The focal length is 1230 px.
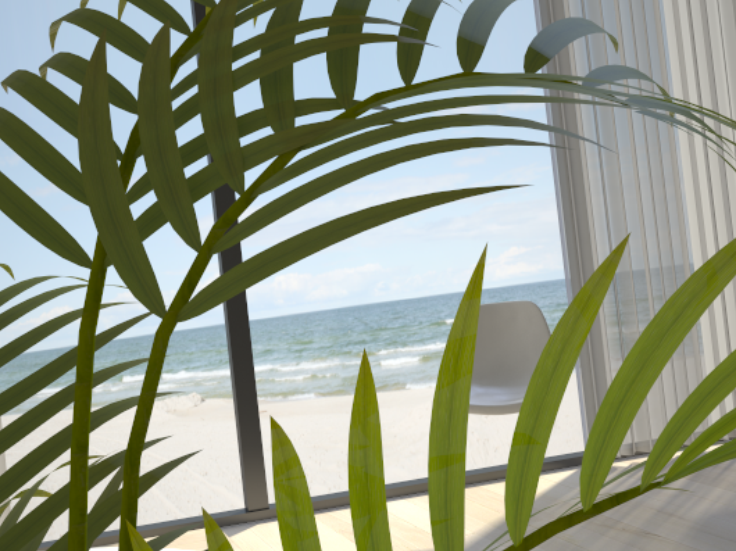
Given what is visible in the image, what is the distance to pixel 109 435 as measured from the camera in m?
14.3

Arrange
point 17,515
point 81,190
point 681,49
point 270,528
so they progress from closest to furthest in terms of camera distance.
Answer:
point 81,190
point 17,515
point 270,528
point 681,49

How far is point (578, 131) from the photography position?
15.2ft

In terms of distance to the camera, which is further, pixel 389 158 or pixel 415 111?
pixel 415 111

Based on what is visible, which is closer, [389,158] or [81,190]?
[389,158]

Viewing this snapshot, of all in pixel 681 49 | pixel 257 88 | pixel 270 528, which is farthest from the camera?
pixel 257 88

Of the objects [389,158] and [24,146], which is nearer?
[389,158]

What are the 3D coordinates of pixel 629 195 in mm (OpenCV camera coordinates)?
(994, -309, 4723)

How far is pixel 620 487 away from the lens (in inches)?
170

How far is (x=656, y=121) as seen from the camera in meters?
4.72

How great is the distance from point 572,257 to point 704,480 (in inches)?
36.3

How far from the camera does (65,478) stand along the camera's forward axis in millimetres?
14149

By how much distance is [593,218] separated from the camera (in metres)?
4.70

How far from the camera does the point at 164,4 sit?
74 centimetres

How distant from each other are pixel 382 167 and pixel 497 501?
3872 mm

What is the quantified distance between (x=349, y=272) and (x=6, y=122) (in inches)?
559

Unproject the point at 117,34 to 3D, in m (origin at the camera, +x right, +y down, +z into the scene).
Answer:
(-0.15, -0.15, 0.73)

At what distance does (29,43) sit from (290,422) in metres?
5.43

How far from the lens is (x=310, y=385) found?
14848 mm

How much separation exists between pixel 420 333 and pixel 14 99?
218 inches

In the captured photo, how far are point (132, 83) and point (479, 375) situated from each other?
35.7ft

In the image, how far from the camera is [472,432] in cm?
1506

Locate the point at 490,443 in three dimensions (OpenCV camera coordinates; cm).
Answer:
(148, 202, 1507)
